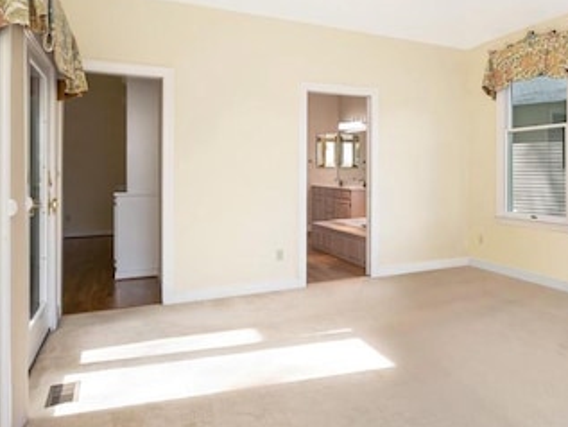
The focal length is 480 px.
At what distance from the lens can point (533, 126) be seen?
4.64m

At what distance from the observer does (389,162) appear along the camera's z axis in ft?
17.3

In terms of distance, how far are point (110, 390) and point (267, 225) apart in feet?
7.47

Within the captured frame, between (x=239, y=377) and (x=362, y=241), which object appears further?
(x=362, y=241)

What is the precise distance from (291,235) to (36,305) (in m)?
2.11

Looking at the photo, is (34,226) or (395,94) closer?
(34,226)

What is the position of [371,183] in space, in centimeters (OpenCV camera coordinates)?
(100, -33, 522)

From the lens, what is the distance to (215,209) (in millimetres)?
4725

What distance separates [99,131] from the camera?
9.63 metres

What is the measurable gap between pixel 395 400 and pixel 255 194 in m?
2.77

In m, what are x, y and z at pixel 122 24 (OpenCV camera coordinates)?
(-1.29, -1.61, 4.39)

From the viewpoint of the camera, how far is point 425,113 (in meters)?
5.40

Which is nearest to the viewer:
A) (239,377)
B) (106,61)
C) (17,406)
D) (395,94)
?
(17,406)

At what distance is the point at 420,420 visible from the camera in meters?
2.22

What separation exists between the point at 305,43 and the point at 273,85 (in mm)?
564

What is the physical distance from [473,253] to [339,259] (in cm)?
182

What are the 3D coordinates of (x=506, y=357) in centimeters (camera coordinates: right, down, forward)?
(142, 92, 284)

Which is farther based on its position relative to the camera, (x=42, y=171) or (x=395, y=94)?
(x=395, y=94)

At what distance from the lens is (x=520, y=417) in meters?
2.14

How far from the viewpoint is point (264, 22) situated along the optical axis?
4727 millimetres

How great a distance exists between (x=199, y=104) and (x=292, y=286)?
1.95m

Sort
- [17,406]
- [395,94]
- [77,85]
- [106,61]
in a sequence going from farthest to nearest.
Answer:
[395,94]
[106,61]
[77,85]
[17,406]

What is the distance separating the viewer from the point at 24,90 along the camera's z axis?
100 inches
